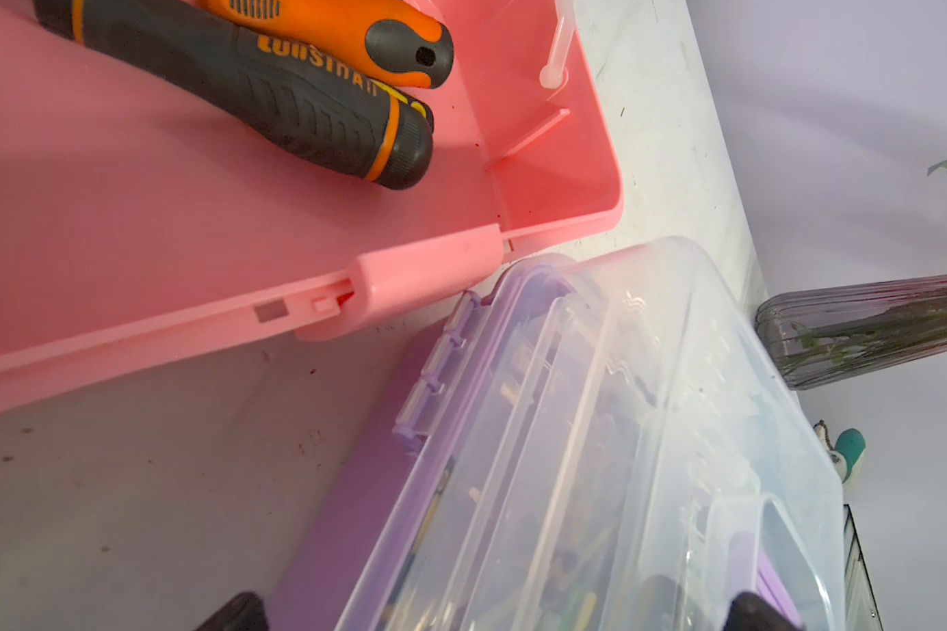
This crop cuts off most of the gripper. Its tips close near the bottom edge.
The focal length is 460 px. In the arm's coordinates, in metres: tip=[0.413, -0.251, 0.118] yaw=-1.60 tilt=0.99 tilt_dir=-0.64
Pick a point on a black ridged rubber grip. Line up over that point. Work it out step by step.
Black ridged rubber grip: pixel (295, 94)
Going straight down, the gripper lands at: (327, 569)
Error right in the image ≈ -0.040 m
Error up in the image ≈ 0.145 m
Image right, in the arm's axes = (cos(yaw), sin(yaw)) = (cos(-1.60), sin(-1.60)) = (-0.029, -1.000)
Image up, in the arm's axes = (-sin(yaw), cos(yaw)) = (1.000, -0.029)
Move = error right × image right + error up × image up = -0.040 × (-0.029, -1.000) + 0.145 × (1.000, -0.029) = (0.146, 0.036) m
Goal = tip + move = (0.413, -0.251) + (0.146, 0.036) = (0.559, -0.215) m
Length of the move = √(0.146² + 0.036²) = 0.150 m
Already lined up (within 0.02 m)? 0.150 ≥ 0.02, so no
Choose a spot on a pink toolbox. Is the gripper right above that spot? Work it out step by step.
Pink toolbox: pixel (90, 234)
Going straight down, the gripper lands at: (327, 569)
Error right in the image ≈ -0.083 m
Error up in the image ≈ 0.093 m
Image right, in the arm's axes = (cos(yaw), sin(yaw)) = (cos(-1.60), sin(-1.60)) = (-0.029, -1.000)
Image up, in the arm's axes = (-sin(yaw), cos(yaw)) = (1.000, -0.029)
Move = error right × image right + error up × image up = -0.083 × (-0.029, -1.000) + 0.093 × (1.000, -0.029) = (0.095, 0.080) m
Goal = tip + move = (0.413, -0.251) + (0.095, 0.080) = (0.508, -0.171) m
Length of the move = √(0.095² + 0.080²) = 0.124 m
Lined up (within 0.02 m)? 0.124 ≥ 0.02, so no
